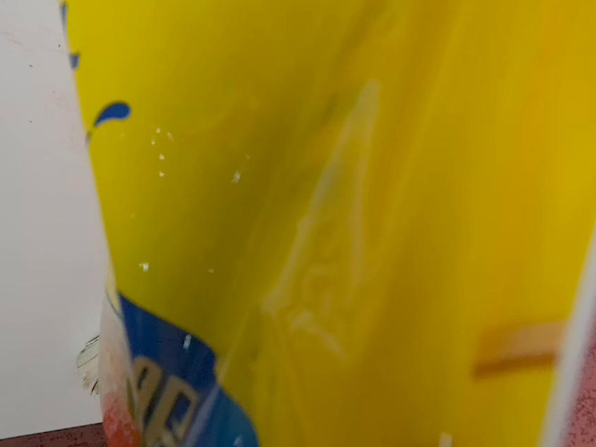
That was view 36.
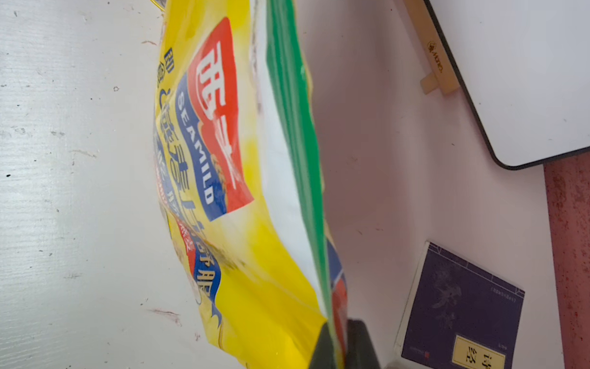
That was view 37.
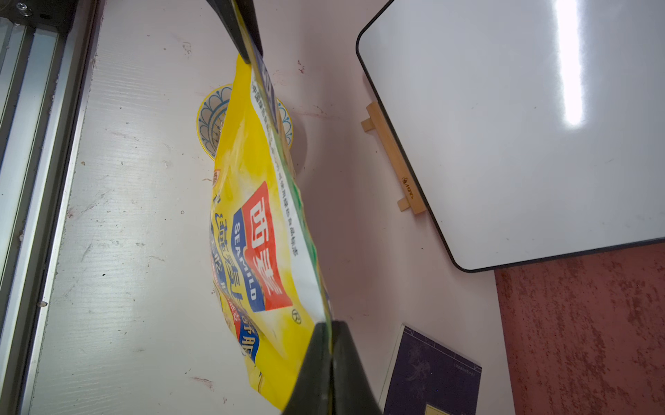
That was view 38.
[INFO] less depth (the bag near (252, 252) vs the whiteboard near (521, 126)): the bag
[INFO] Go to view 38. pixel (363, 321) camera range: 375 millimeters
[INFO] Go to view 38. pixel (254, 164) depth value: 131 millimeters
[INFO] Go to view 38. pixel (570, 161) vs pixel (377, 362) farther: pixel (377, 362)
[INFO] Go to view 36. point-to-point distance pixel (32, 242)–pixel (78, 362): 161 millimeters
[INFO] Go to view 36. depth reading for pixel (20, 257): 360 millimeters
